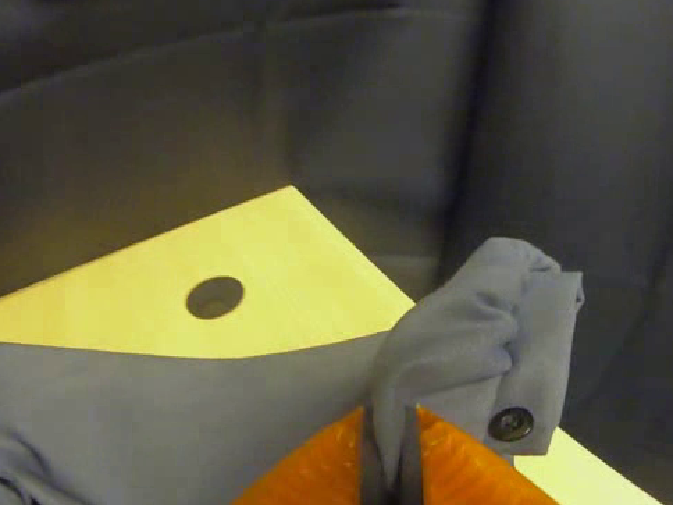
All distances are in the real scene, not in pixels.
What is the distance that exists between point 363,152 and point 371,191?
0.267ft

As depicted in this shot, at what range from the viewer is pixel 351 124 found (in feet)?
1.969

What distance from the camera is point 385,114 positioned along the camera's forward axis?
615 millimetres

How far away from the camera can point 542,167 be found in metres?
0.549

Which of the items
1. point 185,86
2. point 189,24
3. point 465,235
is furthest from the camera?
point 465,235

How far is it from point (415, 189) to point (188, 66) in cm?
43.5

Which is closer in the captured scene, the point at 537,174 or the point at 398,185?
the point at 537,174

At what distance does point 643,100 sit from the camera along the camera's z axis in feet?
1.331

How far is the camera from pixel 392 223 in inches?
29.81

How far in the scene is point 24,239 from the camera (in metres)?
0.438

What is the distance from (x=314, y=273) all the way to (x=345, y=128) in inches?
9.30

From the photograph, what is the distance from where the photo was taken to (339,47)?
1.646ft

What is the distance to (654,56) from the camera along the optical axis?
14.37 inches

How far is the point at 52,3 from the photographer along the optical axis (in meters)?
0.284

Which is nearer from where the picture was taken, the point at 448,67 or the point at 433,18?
the point at 433,18

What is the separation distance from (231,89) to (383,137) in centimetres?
25.7

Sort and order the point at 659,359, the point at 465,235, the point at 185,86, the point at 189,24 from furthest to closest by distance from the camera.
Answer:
1. the point at 465,235
2. the point at 659,359
3. the point at 185,86
4. the point at 189,24

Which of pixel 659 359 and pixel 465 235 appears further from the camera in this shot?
pixel 465 235

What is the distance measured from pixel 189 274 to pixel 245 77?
28.0 cm

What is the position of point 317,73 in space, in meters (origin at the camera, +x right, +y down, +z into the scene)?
(-0.027, -0.252, 0.514)

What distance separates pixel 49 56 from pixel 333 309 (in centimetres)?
43.5

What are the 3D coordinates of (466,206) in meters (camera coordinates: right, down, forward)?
(0.210, -0.083, 0.695)

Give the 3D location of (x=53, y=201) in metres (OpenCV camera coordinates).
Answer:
(-0.326, -0.059, 0.432)
